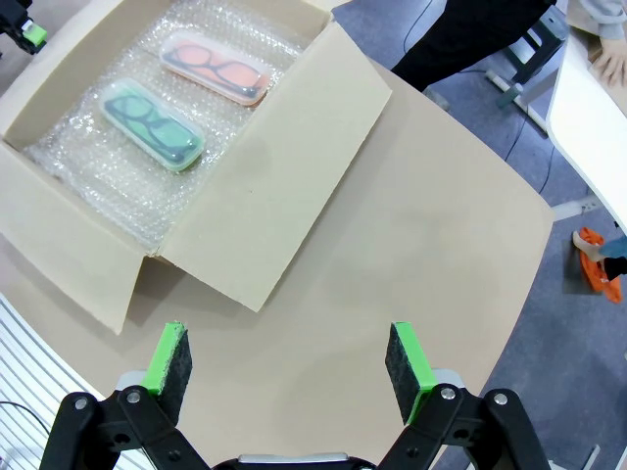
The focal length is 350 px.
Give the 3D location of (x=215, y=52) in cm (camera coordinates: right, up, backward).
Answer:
(-13.5, 25.8, -42.4)

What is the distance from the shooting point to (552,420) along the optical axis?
137.3cm

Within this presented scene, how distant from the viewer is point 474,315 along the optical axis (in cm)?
45.3

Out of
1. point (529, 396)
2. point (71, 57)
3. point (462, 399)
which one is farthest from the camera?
point (529, 396)

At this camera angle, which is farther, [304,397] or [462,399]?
[304,397]

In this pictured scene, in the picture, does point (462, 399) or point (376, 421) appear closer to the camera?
point (462, 399)

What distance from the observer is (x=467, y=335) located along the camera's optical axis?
447 millimetres

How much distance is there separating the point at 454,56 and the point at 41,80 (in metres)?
1.03

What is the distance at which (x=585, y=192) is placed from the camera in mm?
1629

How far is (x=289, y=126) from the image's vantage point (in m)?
0.37

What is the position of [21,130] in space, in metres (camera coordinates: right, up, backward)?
(-0.364, 0.139, -0.317)

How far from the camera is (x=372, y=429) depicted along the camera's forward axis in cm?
40.7

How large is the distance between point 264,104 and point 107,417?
33.2cm

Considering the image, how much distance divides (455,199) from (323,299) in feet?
0.77

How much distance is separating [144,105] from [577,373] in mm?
2122

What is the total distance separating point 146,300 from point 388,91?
41.2cm

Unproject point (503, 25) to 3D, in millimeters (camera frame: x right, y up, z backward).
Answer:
(497, 569, -717)

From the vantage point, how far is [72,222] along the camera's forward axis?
0.29 m

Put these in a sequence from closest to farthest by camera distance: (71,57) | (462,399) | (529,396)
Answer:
(462,399) → (71,57) → (529,396)

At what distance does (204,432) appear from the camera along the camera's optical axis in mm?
374

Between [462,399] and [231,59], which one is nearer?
[462,399]

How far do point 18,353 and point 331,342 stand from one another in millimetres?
564

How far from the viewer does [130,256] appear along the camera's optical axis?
295mm
